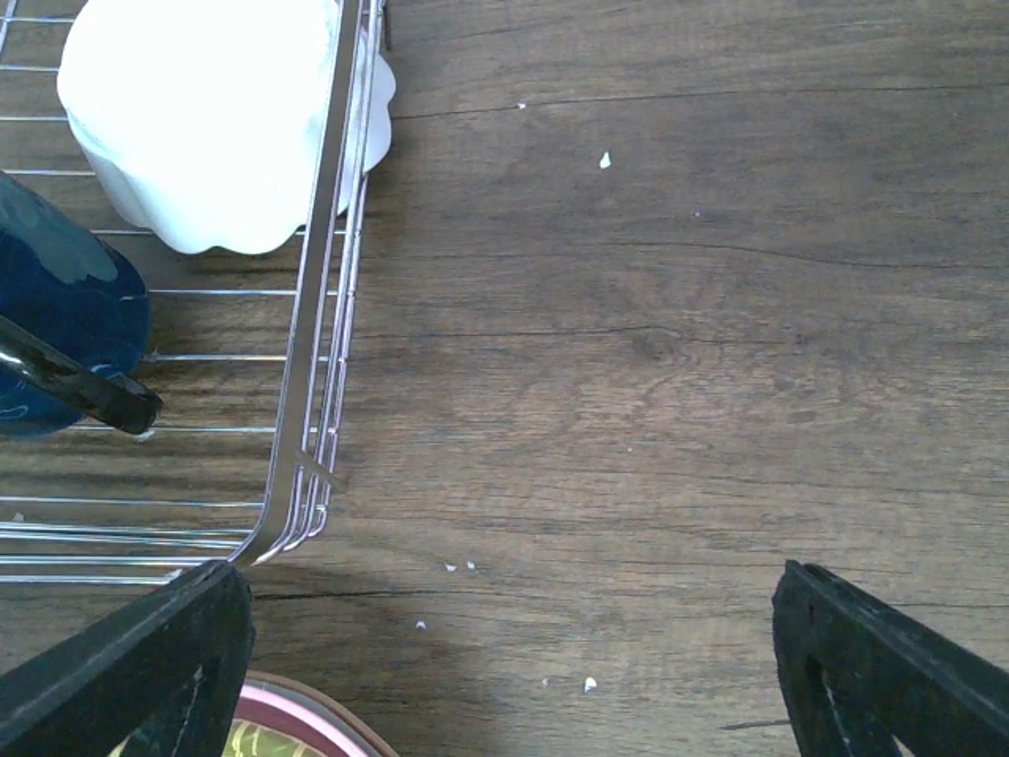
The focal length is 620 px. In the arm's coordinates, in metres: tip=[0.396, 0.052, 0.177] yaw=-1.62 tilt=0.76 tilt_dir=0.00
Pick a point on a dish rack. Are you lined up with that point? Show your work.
Dish rack: pixel (232, 480)
Spot straight below the gripper: (529, 590)
Offset right in the picture ≈ -0.129 m
Offset up in the picture ≈ 0.045 m
Picture right, in the arm's axes = (cos(yaw), sin(yaw)) = (cos(-1.62), sin(-1.62)) = (-0.049, -0.999)
Picture up, in the arm's axes = (-sin(yaw), cos(yaw)) = (0.999, -0.049)
Move = offset right × picture right + offset up × picture up = -0.129 × (-0.049, -0.999) + 0.045 × (0.999, -0.049) = (0.051, 0.127) m
Goal = tip + move = (0.396, 0.052) + (0.051, 0.127) = (0.447, 0.179) m
Distance to move = √(0.051² + 0.127²) = 0.137 m
Lined up (within 0.02 m)? 0.137 ≥ 0.02, so no
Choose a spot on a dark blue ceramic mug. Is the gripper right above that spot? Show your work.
Dark blue ceramic mug: pixel (74, 306)
Spot straight below the gripper: (529, 590)
Offset right in the picture ≈ -0.161 m
Offset up in the picture ≈ 0.095 m
Picture right, in the arm's axes = (cos(yaw), sin(yaw)) = (cos(-1.62), sin(-1.62)) = (-0.049, -0.999)
Picture up, in the arm's axes = (-sin(yaw), cos(yaw)) = (0.999, -0.049)
Move = offset right × picture right + offset up × picture up = -0.161 × (-0.049, -0.999) + 0.095 × (0.999, -0.049) = (0.103, 0.156) m
Goal = tip + move = (0.396, 0.052) + (0.103, 0.156) = (0.499, 0.208) m
Distance to move = √(0.103² + 0.156²) = 0.187 m
Lined up (within 0.02 m)? 0.187 ≥ 0.02, so no
